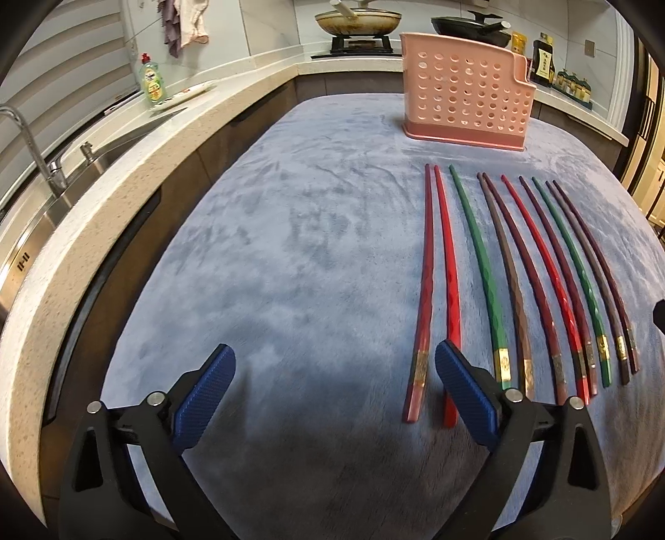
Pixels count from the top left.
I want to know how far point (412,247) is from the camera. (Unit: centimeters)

17.8 cm.

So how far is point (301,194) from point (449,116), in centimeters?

21.5 cm.

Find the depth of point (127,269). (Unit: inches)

8.6 in.

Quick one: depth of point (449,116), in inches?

10.1 in.

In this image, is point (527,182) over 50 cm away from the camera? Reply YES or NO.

NO.

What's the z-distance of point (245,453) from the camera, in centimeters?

10.5 cm.

